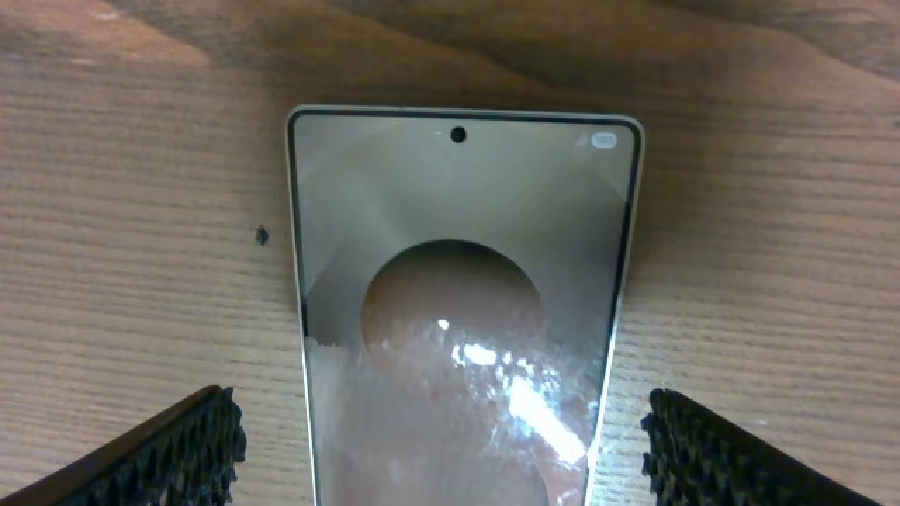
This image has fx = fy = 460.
Up-down offset from the TCP line to the phone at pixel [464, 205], per the wrist camera?
0.036 m up relative to the gripper axis.
Lateral offset, tool tip to the phone?
0.003 m right.
Along the direction of approach, how far does the phone lie ahead of the tips?
Approximately 0.027 m.
